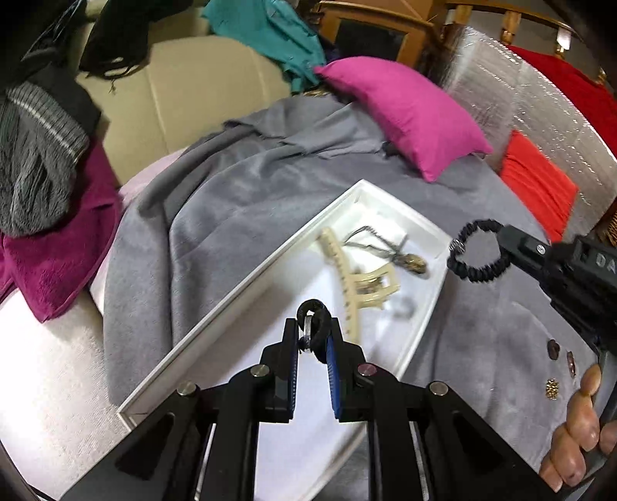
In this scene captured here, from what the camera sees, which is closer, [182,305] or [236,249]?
[182,305]

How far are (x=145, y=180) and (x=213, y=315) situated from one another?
26.6 centimetres

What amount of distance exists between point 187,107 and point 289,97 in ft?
0.789

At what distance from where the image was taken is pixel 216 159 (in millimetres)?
330

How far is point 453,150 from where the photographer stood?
1.266 feet

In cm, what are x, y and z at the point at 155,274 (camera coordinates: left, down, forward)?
(14.5, 0.9, 19.1)

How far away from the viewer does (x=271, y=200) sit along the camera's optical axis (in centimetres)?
29.4

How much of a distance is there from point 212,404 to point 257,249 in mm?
197

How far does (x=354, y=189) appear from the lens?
0.261 m

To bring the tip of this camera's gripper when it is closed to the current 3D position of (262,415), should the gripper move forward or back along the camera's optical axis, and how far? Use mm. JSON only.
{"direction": "back", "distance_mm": 69}

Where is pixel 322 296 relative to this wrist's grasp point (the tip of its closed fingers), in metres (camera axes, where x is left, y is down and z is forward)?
(-0.013, -0.006, 0.088)

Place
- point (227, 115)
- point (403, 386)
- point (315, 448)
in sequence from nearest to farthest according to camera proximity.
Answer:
point (403, 386) → point (315, 448) → point (227, 115)

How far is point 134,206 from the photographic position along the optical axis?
202mm

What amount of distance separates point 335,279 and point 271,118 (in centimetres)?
39.3

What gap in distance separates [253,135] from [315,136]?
0.124 meters

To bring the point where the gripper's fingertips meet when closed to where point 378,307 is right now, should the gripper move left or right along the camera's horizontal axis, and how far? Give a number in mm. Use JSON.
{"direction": "right", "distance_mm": 67}

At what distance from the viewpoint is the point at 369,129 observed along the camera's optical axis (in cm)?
47.5

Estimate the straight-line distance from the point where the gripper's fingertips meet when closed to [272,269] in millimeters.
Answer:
83

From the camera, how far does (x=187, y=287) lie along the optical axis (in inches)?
7.90

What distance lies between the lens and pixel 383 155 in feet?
1.582

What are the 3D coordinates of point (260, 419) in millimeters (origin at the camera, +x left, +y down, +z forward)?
(15, 49, 62)

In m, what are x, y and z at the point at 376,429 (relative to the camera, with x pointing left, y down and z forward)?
(-0.018, 0.043, 0.049)

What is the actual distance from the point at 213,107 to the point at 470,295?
522mm

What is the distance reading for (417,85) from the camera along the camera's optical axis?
0.359m

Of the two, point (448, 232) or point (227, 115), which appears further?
point (227, 115)

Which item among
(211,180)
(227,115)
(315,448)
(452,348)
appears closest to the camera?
(315,448)

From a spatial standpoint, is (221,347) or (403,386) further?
(221,347)
